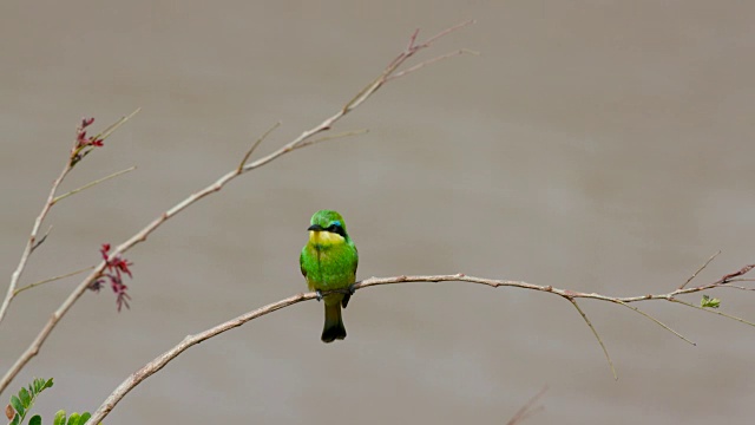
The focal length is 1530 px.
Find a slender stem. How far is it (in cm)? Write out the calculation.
Position in the image: (657, 321)
Edge pixels: (618, 301), (695, 345)
Span in pixels = sqrt((695 - 618)**2 + (345 - 301)**2) = 89 px
Actual span ~ 9.4 cm
Distance from the camera = focal length * actual span / span in pixels = 1530 * 9.4 / 89 = 161.6 cm
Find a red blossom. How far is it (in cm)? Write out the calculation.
Position in the image: (113, 275)
Edge pixels: (106, 243), (119, 311)
Span in pixels = sqrt((119 - 106)**2 + (311 - 243)**2) = 69 px
Actual span ~ 5.9 cm
Distance from the camera = focal length * actual span / span in pixels = 1530 * 5.9 / 69 = 130.8 cm
